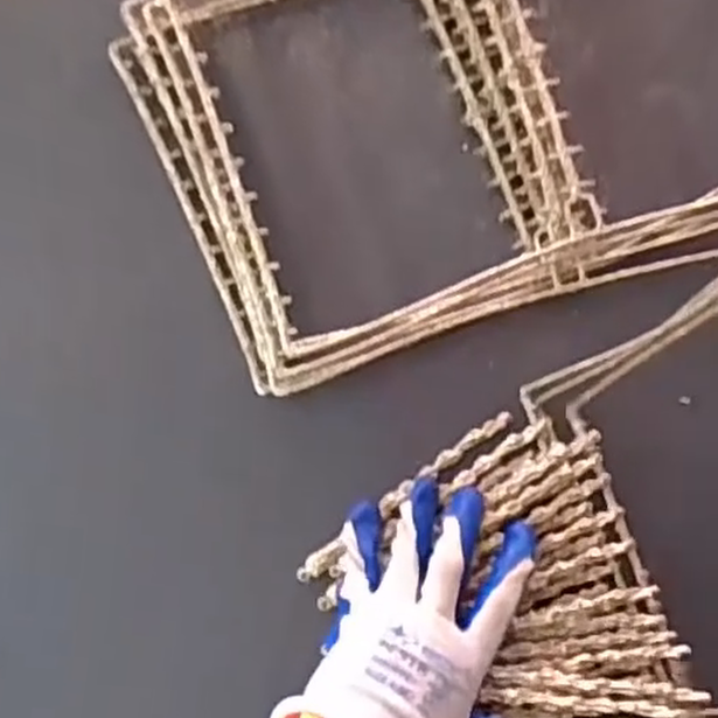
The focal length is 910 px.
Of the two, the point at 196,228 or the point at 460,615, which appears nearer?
the point at 460,615

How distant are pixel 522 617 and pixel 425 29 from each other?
34.6cm

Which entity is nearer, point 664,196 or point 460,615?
point 460,615

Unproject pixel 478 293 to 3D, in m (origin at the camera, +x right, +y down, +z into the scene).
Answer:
(0.070, -0.035, 0.529)

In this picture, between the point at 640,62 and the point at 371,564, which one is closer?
the point at 371,564

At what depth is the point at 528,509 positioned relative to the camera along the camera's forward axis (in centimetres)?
51.5

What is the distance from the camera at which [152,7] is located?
56.7 centimetres

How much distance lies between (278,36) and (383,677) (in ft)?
1.233

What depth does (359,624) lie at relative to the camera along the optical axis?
486 millimetres

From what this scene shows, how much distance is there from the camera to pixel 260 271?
1.769 feet

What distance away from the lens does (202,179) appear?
56.3 centimetres

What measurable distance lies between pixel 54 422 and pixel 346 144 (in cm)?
24.3

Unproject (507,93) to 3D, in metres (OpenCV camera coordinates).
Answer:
(0.088, -0.146, 0.545)

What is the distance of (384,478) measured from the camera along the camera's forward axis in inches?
22.48

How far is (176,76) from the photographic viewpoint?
22.04 inches

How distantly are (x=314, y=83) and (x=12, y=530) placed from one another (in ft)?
1.051

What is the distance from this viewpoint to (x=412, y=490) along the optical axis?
1.735ft

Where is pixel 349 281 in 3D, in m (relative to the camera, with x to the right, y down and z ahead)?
(-0.002, -0.042, 0.568)

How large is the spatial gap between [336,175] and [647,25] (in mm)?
205

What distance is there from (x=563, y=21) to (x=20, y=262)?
1.150ft

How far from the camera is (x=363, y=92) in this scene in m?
0.584
